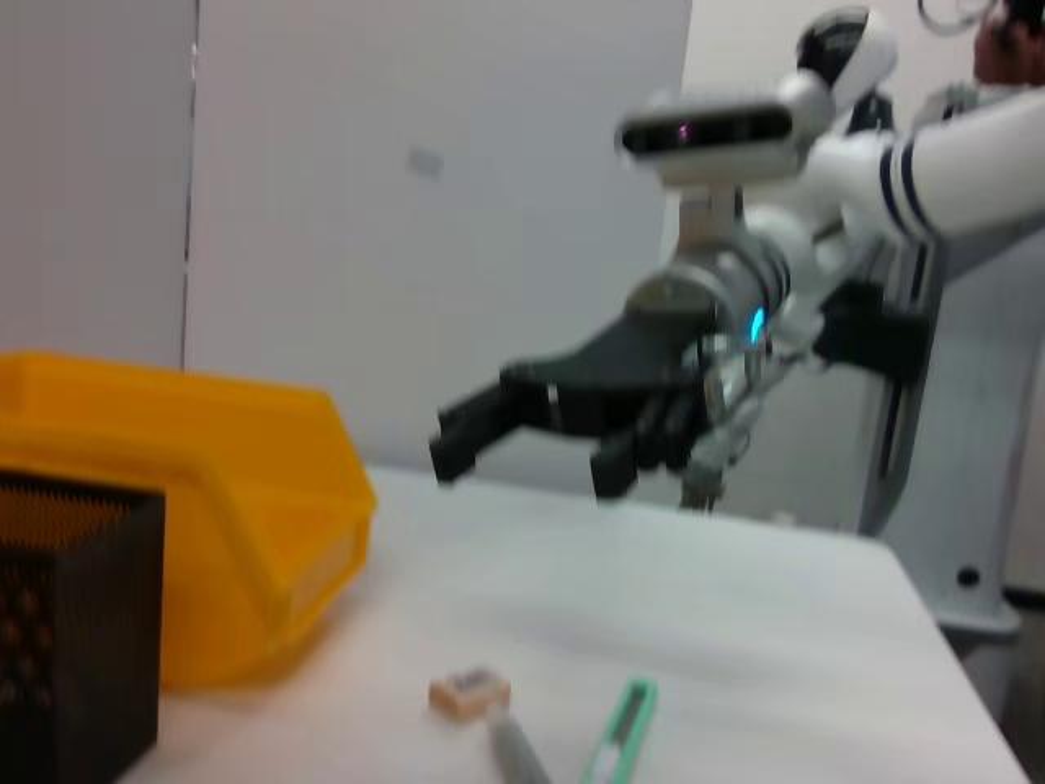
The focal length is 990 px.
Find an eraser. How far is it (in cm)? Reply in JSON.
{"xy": [466, 694], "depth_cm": 45.3}
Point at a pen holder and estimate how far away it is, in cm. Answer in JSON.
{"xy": [82, 546], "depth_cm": 33.6}
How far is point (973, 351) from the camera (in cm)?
193.5
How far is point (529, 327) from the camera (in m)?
0.86
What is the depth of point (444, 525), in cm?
72.4
